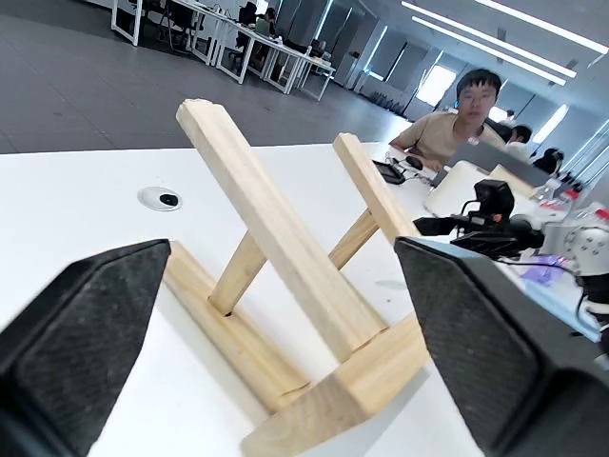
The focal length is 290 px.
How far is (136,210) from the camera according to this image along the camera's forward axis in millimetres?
382

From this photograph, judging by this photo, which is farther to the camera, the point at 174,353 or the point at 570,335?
the point at 174,353

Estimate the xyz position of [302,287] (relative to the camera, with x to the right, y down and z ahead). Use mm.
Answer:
(0, 28, 173)

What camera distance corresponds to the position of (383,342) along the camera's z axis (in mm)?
186

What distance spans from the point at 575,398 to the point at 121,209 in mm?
431

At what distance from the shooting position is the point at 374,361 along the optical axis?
0.17 metres

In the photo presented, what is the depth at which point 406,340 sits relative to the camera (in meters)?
0.20

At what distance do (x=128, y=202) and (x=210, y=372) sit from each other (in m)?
0.26

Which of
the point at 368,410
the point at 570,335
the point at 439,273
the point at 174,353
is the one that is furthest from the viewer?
the point at 174,353

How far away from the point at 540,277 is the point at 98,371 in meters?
0.98

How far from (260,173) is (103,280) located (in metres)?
0.15

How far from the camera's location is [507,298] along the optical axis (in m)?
0.06

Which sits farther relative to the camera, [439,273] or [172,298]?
[172,298]

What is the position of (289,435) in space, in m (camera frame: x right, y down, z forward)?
(-0.008, 0.130, 0.193)

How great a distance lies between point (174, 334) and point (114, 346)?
216mm

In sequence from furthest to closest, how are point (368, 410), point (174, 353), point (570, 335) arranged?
point (174, 353), point (368, 410), point (570, 335)

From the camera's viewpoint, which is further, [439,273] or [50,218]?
[50,218]

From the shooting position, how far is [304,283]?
0.17 m

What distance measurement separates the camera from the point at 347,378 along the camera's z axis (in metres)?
0.16

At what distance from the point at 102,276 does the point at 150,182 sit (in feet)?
1.40

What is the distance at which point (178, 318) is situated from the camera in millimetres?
279

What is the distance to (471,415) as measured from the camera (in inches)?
2.47

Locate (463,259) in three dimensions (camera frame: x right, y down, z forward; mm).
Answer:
(38, 4, 67)
